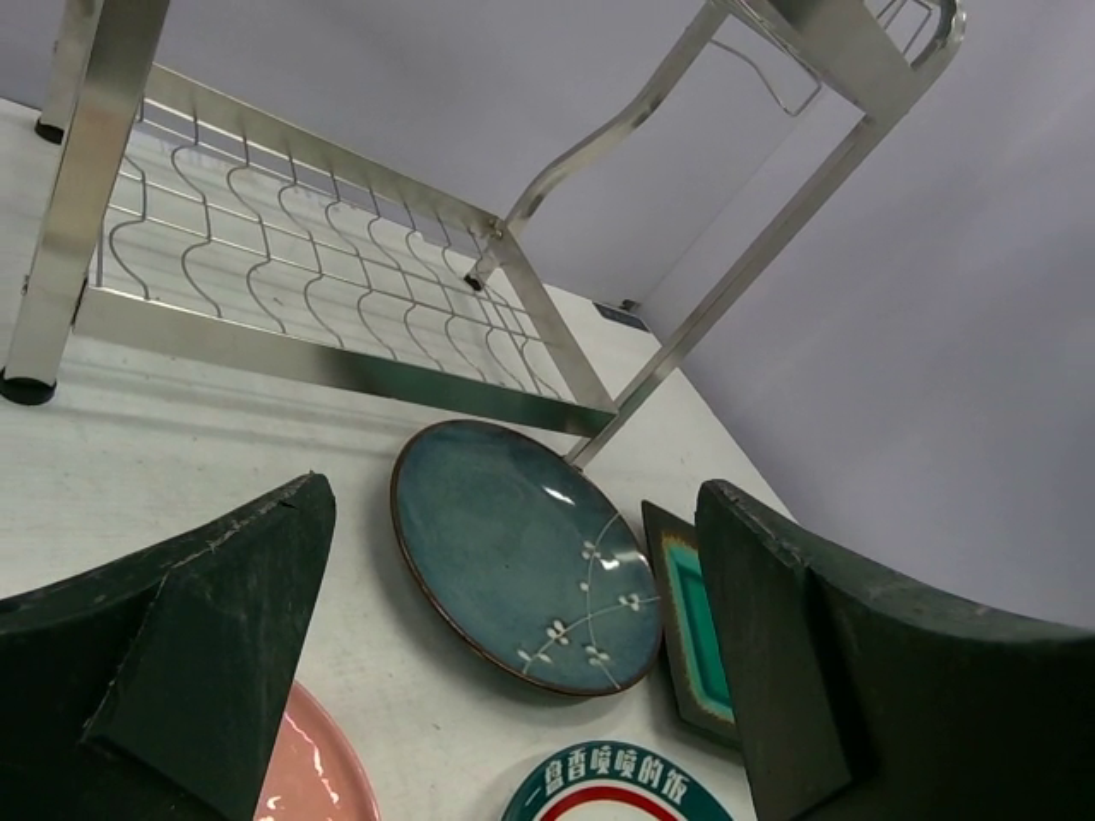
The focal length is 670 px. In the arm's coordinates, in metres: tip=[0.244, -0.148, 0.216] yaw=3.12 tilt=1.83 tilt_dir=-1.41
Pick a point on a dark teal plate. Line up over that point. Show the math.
Dark teal plate: pixel (519, 551)
Where the gripper would land: below the image
Offset right in the image ≈ 0.123 m
Offset up in the image ≈ 0.217 m
Image right, in the arm's axes = (cos(yaw), sin(yaw)) = (cos(3.12), sin(3.12)) = (-1.000, 0.022)
Image up, in the arm's axes = (-sin(yaw), cos(yaw)) = (-0.022, -1.000)
Move = offset right · image right + offset up · image up = 0.123 · (-1.000, 0.022) + 0.217 · (-0.022, -1.000) = (-0.128, -0.214) m
Goal = tip + move = (0.244, -0.148) + (-0.128, -0.214) = (0.116, -0.362) m
Distance to move = √((-0.128)² + (-0.214)²) = 0.249 m
Lined up before moving (within 0.02 m)? 0.249 ≥ 0.02, so no
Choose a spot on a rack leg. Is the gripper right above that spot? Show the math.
Rack leg: pixel (124, 43)
Where the gripper would land: below the image
Offset right in the image ≈ -0.166 m
Offset up in the image ≈ 0.161 m
Image right, in the arm's axes = (cos(yaw), sin(yaw)) = (cos(3.12), sin(3.12)) = (-1.000, 0.022)
Image up, in the arm's axes = (-sin(yaw), cos(yaw)) = (-0.022, -1.000)
Move = offset right · image right + offset up · image up = -0.166 · (-1.000, 0.022) + 0.161 · (-0.022, -1.000) = (0.162, -0.165) m
Goal = tip + move = (0.244, -0.148) + (0.162, -0.165) = (0.406, -0.313) m
Distance to move = √(0.162² + (-0.165)²) = 0.231 m
Lined up (within 0.02 m)? 0.231 ≥ 0.02, so no
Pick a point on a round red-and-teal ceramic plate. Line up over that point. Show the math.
Round red-and-teal ceramic plate: pixel (594, 779)
Where the gripper would land: below the image
Offset right in the image ≈ 0.173 m
Offset up in the image ≈ 0.076 m
Image right, in the arm's axes = (cos(yaw), sin(yaw)) = (cos(3.12), sin(3.12)) = (-1.000, 0.022)
Image up, in the arm's axes = (-sin(yaw), cos(yaw)) = (-0.022, -1.000)
Move = offset right · image right + offset up · image up = 0.173 · (-1.000, 0.022) + 0.076 · (-0.022, -1.000) = (-0.175, -0.072) m
Goal = tip + move = (0.244, -0.148) + (-0.175, -0.072) = (0.069, -0.220) m
Distance to move = √((-0.175)² + (-0.072)²) = 0.189 m
Lined up before moving (within 0.02 m)? 0.189 ≥ 0.02, so no
